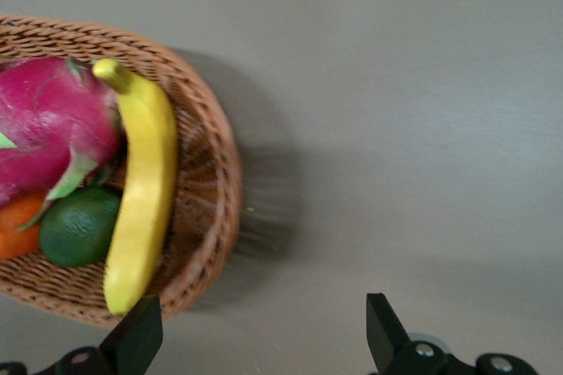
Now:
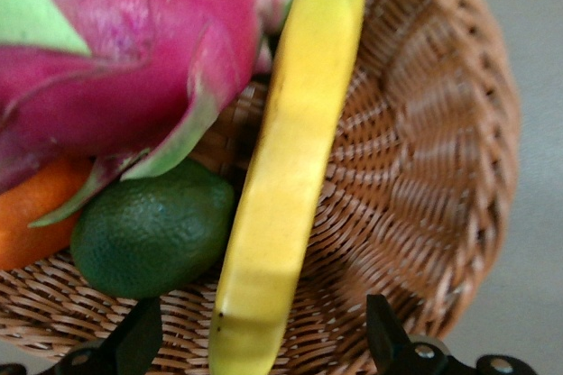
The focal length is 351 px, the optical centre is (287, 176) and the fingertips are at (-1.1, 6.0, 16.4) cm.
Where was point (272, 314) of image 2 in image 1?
[134, 262]
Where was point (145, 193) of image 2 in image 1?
[66, 207]
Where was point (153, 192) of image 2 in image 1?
[70, 206]
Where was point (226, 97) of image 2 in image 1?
[96, 153]
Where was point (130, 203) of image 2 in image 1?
[59, 213]
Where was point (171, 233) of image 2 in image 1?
[81, 227]
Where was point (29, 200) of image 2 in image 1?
[12, 217]
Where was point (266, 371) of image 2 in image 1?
[133, 294]
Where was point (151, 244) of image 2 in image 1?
[71, 233]
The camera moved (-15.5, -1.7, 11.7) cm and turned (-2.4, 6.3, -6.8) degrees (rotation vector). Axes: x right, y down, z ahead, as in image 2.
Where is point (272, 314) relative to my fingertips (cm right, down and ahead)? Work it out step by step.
Match in image 1: (134, 262)
Lens distortion: small
With the camera's turn undone = (134, 262) rotated by (2.4, -6.3, 6.8) degrees = (78, 229)
Disparity in x = 78 - 272 = -194 px
Pixels from centre = 78 - 287 = -209 px
Depth = (focal length * move right - pixels from centre * move ahead) / disparity = (351 * (-15.5) - (-209) * 11.7) / (-194) = (-5440.5 - (-2445.3)) / (-194) = -2995.2 / (-194) = 15.4 cm
Right of the camera = (x - centre x) * depth / focal length = (272 - 287) * 15.4 / 351 = -0.7 cm
Down from the camera = (y - centre y) * depth / focal length = (314 - 176) * 15.4 / 351 = 6.1 cm
Offset = (right, down, depth) - fingertips = (-0.7, 6.1, 15.4) - (-1.1, 6.0, 16.4) = (0.4, 0.1, -1.0) cm
If I closed now, would that point be between the fingertips? yes
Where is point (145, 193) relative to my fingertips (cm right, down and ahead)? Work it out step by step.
Match in image 1: (66, 207)
Lens distortion: small
With the camera's turn undone = (66, 207) rotated by (2.4, -6.3, 6.8) degrees = (7, 163)
Disparity in x = 7 - 145 = -138 px
Pixels from centre = 7 - 287 = -280 px
Depth = (focal length * move right - pixels from centre * move ahead) / disparity = (351 * (-15.5) - (-280) * 11.7) / (-138) = (-5440.5 - (-3276)) / (-138) = -2164.5 / (-138) = 15.7 cm
Right of the camera = (x - centre x) * depth / focal length = (145 - 287) * 15.7 / 351 = -6.4 cm
Down from the camera = (y - centre y) * depth / focal length = (193 - 176) * 15.7 / 351 = 0.8 cm
Offset = (right, down, depth) - fingertips = (-6.4, 0.8, 15.7) - (-1.1, 6.0, 16.4) = (-5.3, -5.2, -0.7) cm
If I closed now, would that point be between the fingertips? no
